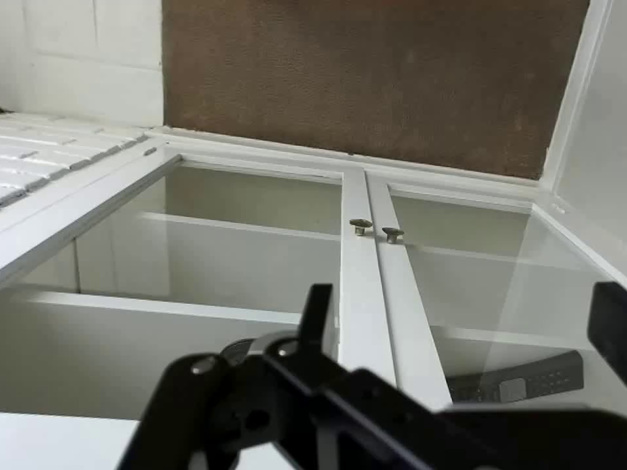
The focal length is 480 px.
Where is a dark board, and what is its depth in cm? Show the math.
Location: (413, 80)
Opposite edges: (164, 89), (563, 89)
Size in the image = 563 - 164 = 399 px
Actual size ~ 73.3 cm
Depth = focal length * actual size / size in the image = 480 * 73.3 / 399 = 88.2 cm
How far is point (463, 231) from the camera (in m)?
0.880
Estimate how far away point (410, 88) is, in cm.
88.2
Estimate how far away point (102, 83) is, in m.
0.886
